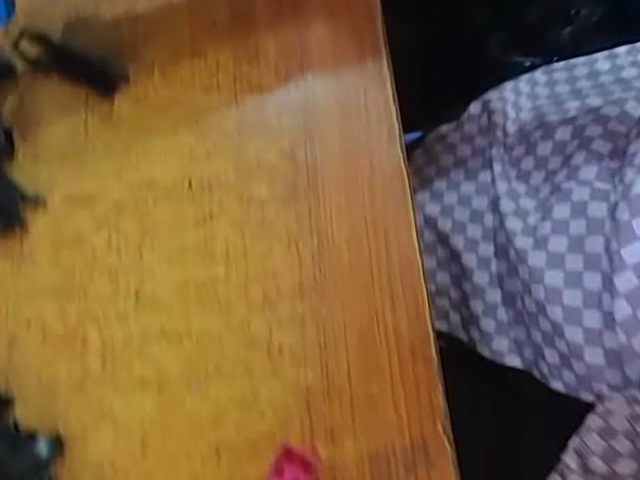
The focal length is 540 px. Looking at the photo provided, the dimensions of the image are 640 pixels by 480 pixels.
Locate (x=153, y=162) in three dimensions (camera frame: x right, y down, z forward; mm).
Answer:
(-100, -47, 318)

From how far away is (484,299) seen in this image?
1.280 ft

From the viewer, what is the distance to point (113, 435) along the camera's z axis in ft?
0.920

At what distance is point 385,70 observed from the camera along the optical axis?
1.094ft

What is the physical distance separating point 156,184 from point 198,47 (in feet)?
0.307

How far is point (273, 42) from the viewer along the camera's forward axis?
337 millimetres

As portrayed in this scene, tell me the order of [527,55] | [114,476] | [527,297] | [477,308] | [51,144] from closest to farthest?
[114,476]
[51,144]
[527,297]
[477,308]
[527,55]

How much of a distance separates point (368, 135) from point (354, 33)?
0.069 metres

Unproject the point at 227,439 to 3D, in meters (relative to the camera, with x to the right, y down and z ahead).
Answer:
(-0.048, 0.102, 0.279)

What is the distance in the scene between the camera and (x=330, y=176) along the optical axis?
0.319m

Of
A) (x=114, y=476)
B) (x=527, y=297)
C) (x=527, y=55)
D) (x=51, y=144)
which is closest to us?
(x=114, y=476)

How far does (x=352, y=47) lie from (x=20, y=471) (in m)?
0.298

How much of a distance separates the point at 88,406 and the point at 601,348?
0.284 m

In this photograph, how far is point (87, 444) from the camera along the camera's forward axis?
277 mm

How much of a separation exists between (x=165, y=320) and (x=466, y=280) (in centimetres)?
21.3

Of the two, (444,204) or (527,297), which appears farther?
(444,204)

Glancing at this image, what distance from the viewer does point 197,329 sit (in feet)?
0.968

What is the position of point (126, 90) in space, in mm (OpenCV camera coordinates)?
(-120, -93, 326)

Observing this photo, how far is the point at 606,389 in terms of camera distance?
0.310 metres

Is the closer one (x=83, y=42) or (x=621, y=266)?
(x=621, y=266)

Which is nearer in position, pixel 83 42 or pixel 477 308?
pixel 83 42

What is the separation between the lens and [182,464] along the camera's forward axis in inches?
10.93

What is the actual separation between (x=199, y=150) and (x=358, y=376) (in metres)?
0.159
